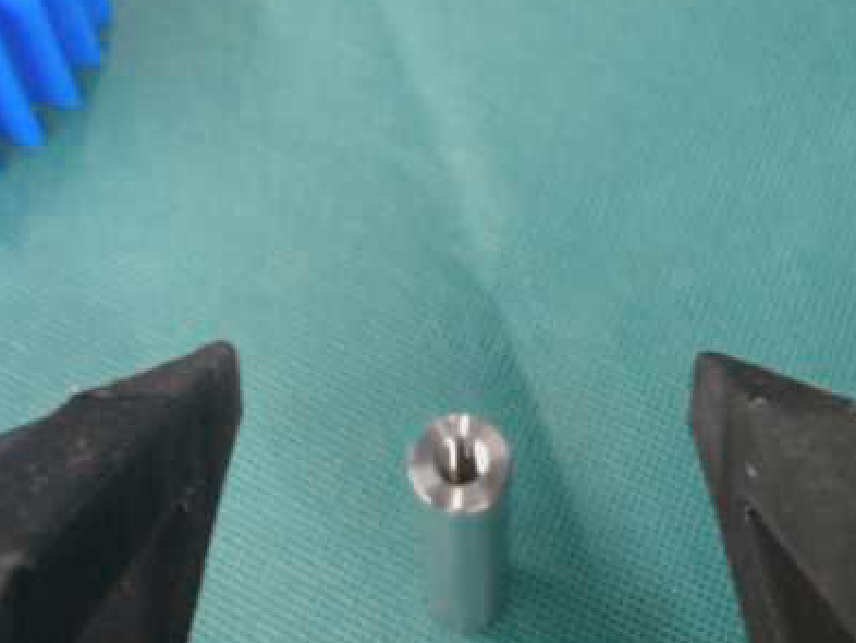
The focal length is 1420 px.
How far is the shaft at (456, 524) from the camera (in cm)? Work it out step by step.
Physical size ≈ 1.0 cm
Edges: (421, 524), (506, 524)
Size in pixels = 506 - 421 = 85 px
Depth = focal length * physical size / size in pixels = 1420 * 1.0 / 85 = 16.7 cm
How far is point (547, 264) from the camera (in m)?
0.228
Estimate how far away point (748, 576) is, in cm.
14.4
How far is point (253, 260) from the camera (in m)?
0.229
